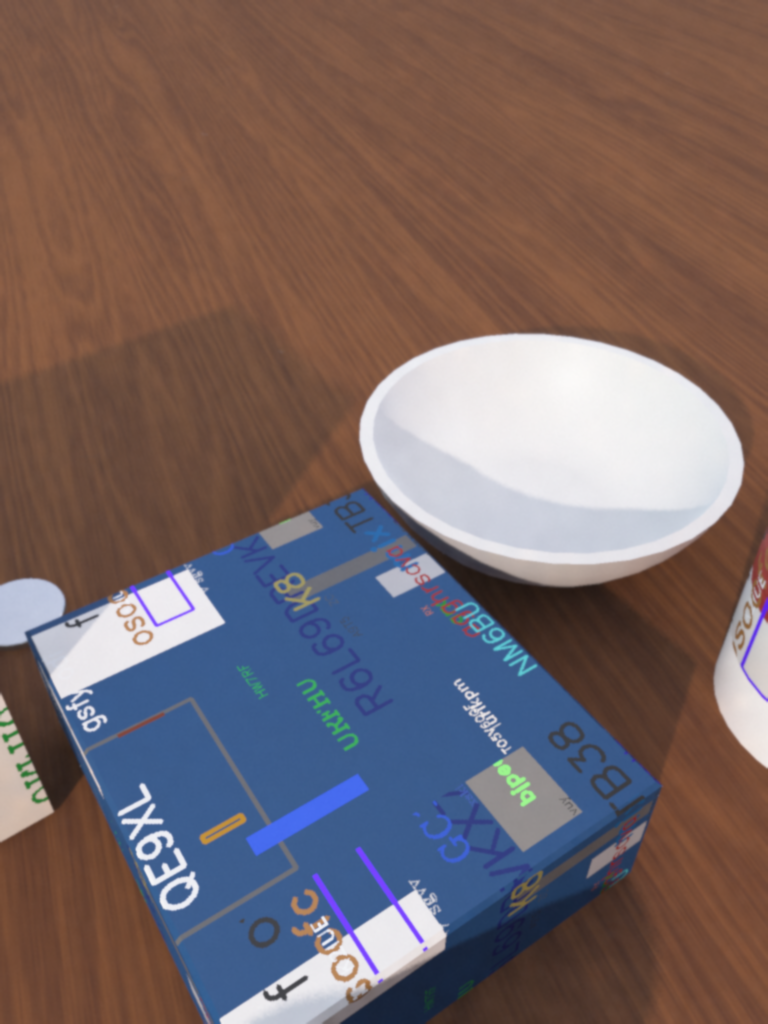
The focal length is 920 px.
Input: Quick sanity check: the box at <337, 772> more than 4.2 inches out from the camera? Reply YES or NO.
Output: YES
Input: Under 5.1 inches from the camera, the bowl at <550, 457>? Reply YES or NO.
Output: NO
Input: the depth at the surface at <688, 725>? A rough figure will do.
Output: 7 inches
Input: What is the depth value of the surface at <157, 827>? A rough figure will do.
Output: 5 inches
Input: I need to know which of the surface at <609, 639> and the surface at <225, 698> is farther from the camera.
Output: the surface at <609, 639>
